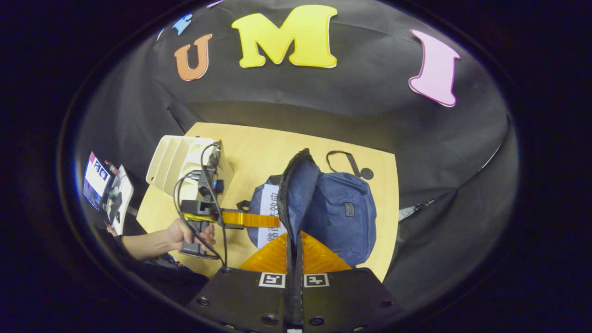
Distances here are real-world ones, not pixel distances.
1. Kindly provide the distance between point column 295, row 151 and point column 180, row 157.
I'd say 46.7 centimetres.
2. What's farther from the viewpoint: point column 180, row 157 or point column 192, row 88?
Looks like point column 192, row 88.
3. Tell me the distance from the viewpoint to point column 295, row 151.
Estimated at 61.9 centimetres.
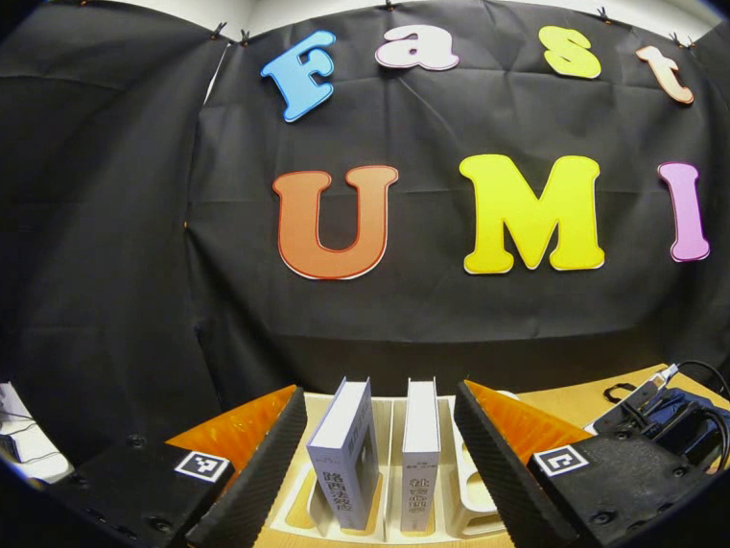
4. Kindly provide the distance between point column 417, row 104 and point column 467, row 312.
I'd say 58.6 centimetres.
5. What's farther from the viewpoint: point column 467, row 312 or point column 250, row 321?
Looks like point column 250, row 321.
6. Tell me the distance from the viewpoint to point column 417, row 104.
Estimated at 63.7 centimetres.
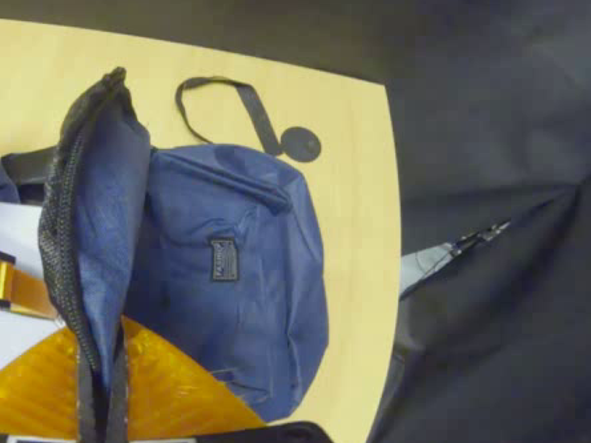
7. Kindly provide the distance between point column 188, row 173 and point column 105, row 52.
I'd say 27.0 centimetres.
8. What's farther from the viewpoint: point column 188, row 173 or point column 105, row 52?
Looks like point column 105, row 52.
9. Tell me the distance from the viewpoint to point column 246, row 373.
Estimated at 41.1 centimetres.
